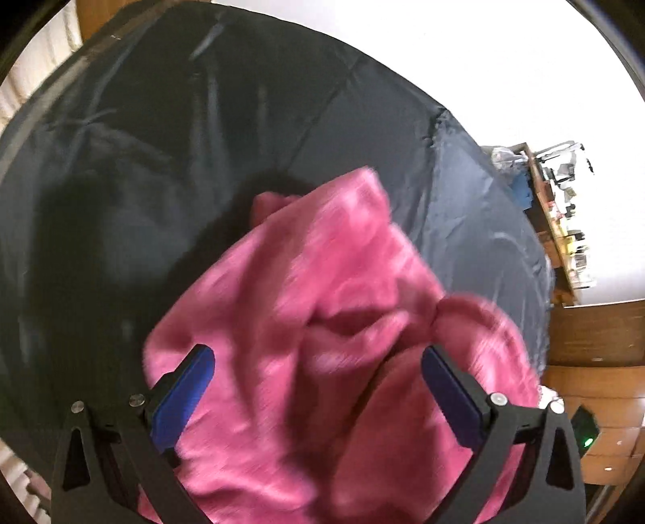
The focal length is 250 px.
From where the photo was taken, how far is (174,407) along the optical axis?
2.71 inches

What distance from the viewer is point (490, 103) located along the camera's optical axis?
0.986 m

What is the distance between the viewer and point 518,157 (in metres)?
1.123

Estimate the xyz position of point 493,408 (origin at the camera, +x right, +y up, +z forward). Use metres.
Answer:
(0.058, -0.045, 0.060)

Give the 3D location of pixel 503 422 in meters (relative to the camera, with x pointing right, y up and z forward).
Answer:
(0.056, -0.045, 0.051)

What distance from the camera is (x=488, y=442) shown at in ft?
0.146

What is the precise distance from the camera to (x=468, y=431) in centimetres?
6.3

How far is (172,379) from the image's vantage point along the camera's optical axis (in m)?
0.077

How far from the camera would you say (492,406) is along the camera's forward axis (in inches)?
2.40

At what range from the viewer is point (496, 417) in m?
0.055

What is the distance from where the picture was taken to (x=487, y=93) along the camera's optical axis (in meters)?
0.935
